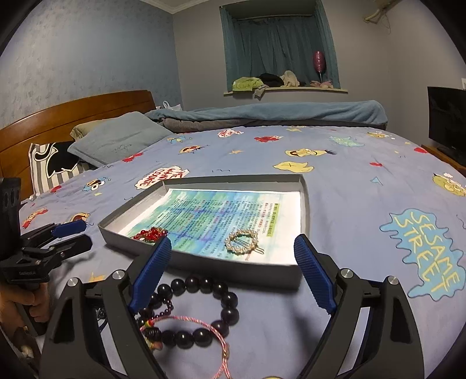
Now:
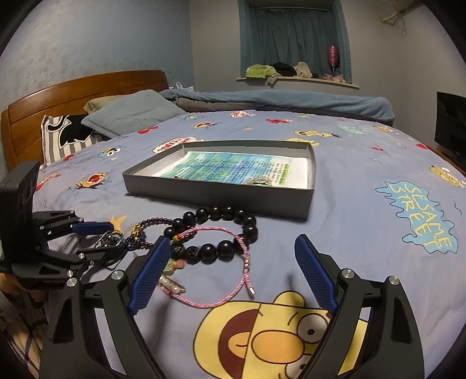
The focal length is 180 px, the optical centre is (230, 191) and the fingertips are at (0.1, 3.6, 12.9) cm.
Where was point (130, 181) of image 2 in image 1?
[106, 235]
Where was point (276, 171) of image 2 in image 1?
[264, 215]
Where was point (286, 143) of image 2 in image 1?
[275, 176]
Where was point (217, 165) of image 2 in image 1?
[198, 209]
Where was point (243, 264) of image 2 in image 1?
[222, 352]
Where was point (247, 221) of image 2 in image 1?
[226, 300]
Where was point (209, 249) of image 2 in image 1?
[184, 337]
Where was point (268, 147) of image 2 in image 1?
[256, 182]
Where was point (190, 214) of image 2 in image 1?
[165, 287]
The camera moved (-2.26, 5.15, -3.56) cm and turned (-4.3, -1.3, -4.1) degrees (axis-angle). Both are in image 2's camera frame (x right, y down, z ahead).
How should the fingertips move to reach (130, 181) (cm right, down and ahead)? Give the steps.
Match in image 1: (106, 235)
Lens distortion: too large to triangulate
Depth ≈ 26.1 cm
Right of the camera ≈ -16.4 cm
Down from the camera ≈ -1.6 cm
Offset = (right, down, depth) - fingertips = (-16.4, -1.6, 26.1) - (0.1, 3.6, 12.9) = (-16.5, -5.2, 13.2) cm
Between the fingers? no
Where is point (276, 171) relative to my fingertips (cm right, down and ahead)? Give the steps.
Match in image 1: (264, 215)
Lens distortion: small
Corrected for the turn = (264, 215) rotated by (4.3, 1.3, 4.1) degrees = (267, 204)
Parallax in y = 204 - 171 = 33 px
Pixels from centre = 204 - 191 = 13 px
Depth = (focal length × move down - pixels from centre × move ahead) / parallax = (180 × 5.15 - 13 × (-3.56)) / 33 = (927 - (-46.28)) / 33 = 973.28 / 33 = 29.5 cm
Right of the camera ≈ 7.7 cm
Down from the camera ≈ -3.3 cm
Offset = (right, down, depth) - fingertips = (7.7, -3.3, 29.5) - (0.1, 3.6, 12.9) = (7.6, -6.9, 16.6) cm
Between the fingers? no
